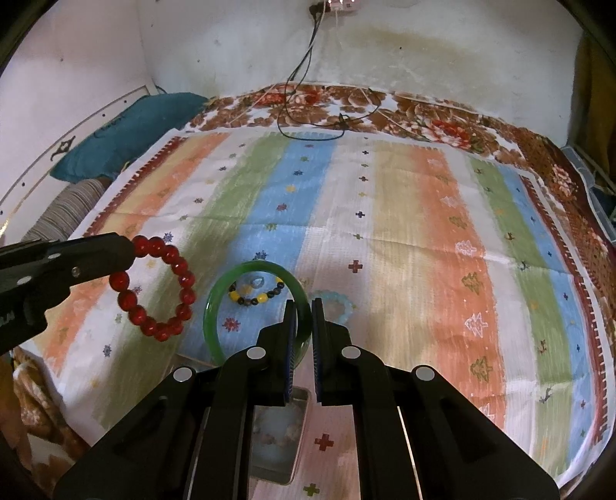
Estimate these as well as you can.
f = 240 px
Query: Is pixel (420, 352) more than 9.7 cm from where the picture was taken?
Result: Yes
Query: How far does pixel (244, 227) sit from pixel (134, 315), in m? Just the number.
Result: 0.310
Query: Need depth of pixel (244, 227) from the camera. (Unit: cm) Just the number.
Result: 39.3
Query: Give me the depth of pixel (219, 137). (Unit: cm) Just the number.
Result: 65.3
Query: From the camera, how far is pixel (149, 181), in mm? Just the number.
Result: 536
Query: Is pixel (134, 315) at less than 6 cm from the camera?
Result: No
